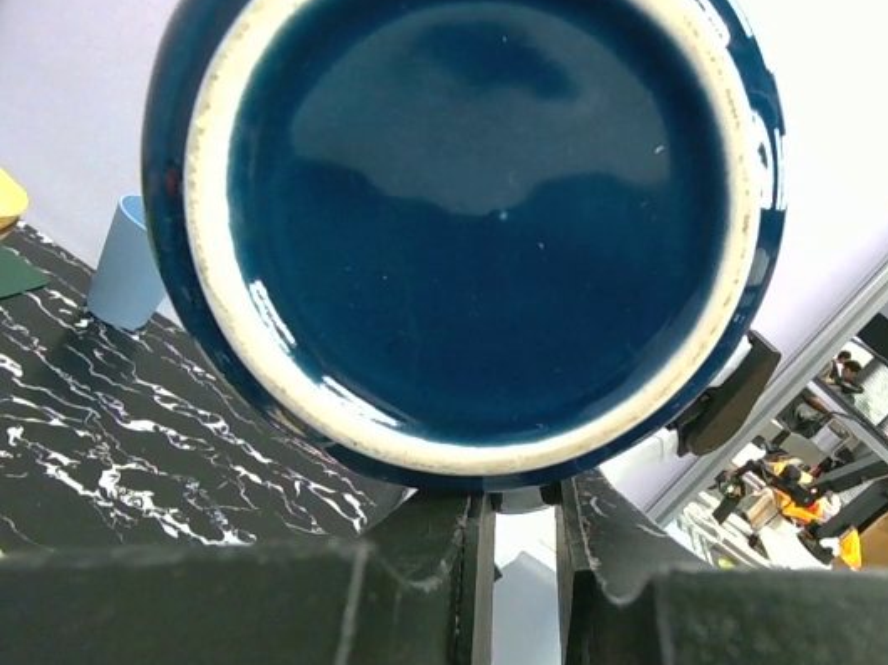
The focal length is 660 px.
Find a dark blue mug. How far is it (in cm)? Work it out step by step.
Location: (463, 193)
Edges: (149, 221), (783, 221)
Size in the image = 783 − 149 = 634 px
True size ≈ 8.2 cm
Depth = focal length × true size ÷ size in the image = 660 × 8.2 ÷ 634 = 8.5 cm
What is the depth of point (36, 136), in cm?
77.7
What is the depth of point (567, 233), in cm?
9.2
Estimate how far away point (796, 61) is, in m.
0.700
